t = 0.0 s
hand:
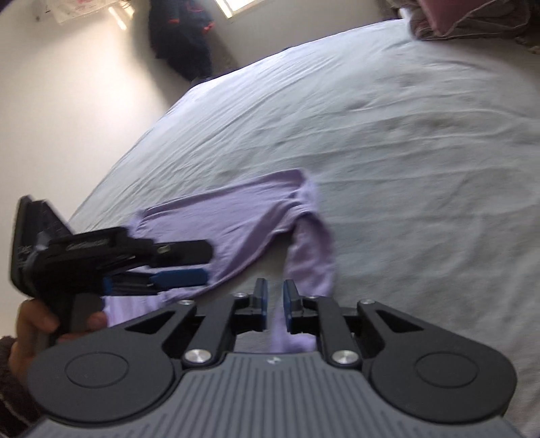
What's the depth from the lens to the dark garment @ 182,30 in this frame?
approx. 1732 mm
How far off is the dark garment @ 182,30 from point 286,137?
approx. 2316 mm
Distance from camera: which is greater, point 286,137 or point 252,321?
point 286,137
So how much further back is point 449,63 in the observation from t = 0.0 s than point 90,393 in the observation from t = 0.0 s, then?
approx. 297 mm
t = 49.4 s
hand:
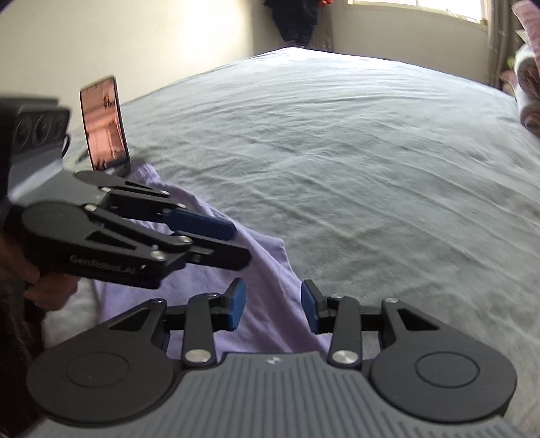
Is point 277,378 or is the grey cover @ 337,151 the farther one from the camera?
the grey cover @ 337,151
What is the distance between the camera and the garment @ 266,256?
approx. 209 mm
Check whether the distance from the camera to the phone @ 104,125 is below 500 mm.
yes
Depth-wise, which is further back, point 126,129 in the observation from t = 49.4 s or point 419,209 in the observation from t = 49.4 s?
point 126,129 in the observation from t = 49.4 s
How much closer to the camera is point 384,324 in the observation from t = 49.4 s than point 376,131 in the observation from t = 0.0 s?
222 mm
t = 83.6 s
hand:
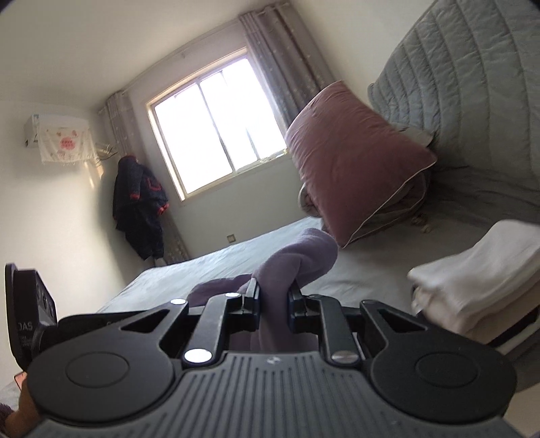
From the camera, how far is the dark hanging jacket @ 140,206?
approx. 2410 mm
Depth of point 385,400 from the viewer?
approx. 41 mm
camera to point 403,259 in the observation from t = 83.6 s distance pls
approx. 583 mm
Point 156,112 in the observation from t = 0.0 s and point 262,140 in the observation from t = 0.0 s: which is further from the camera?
point 156,112 in the observation from t = 0.0 s
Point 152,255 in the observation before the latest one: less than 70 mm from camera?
no
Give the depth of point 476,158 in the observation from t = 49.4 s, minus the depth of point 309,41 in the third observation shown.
-1816 mm
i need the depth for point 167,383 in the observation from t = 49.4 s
approx. 46 mm
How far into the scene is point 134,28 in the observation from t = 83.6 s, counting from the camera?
approx. 1534 mm
